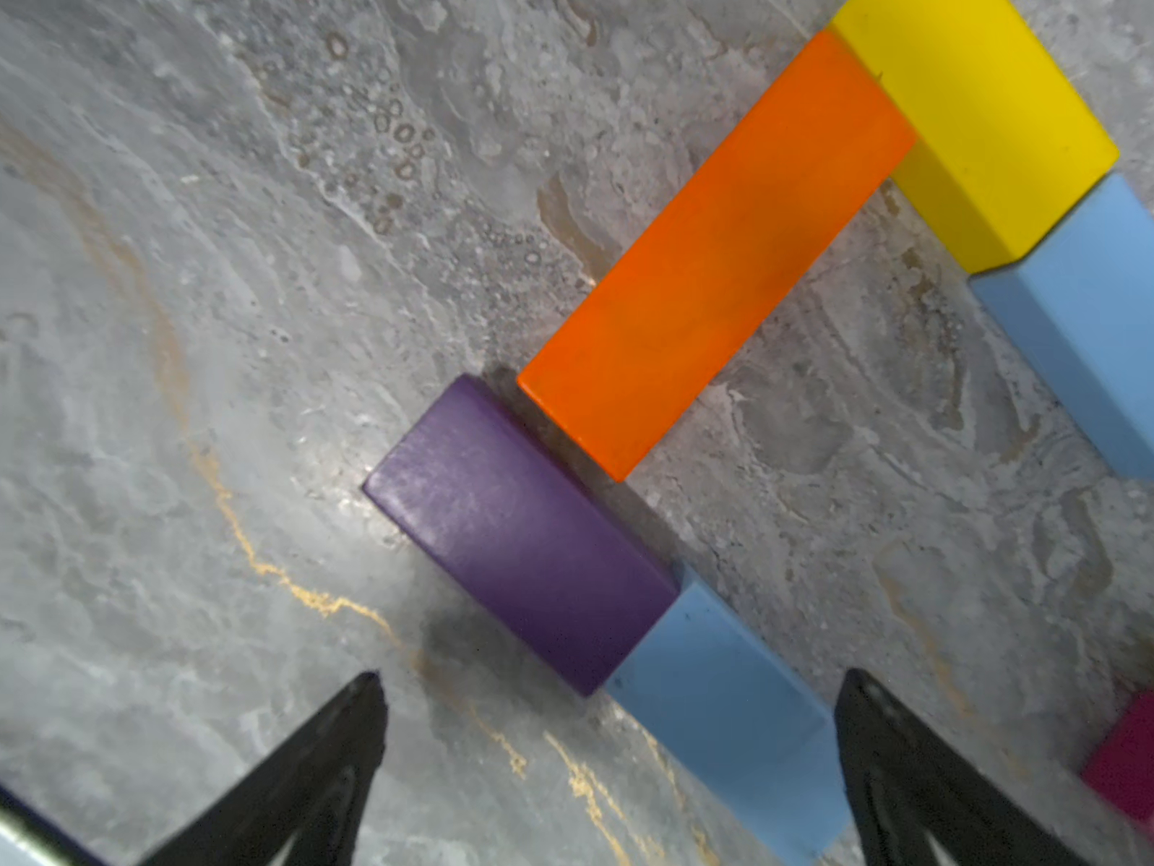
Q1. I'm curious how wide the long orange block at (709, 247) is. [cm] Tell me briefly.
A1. The long orange block at (709, 247) has a width of 2.9 cm.

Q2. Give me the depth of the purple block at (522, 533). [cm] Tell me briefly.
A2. Seen from the camera, the purple block at (522, 533) lies at a depth of 9.6 cm.

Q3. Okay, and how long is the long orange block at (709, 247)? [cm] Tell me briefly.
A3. The longest visible dimension of the long orange block at (709, 247) is 9.1 cm.

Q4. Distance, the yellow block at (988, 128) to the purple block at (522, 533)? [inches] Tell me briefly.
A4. From the yellow block at (988, 128) to the purple block at (522, 533) it is 4.8 in.

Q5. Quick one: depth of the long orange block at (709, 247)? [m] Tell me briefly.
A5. From the viewpoint of this photo, the long orange block at (709, 247) is 0.097 m away.

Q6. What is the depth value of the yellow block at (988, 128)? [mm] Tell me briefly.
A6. In this image, the depth of the yellow block at (988, 128) is roughly 99 mm.

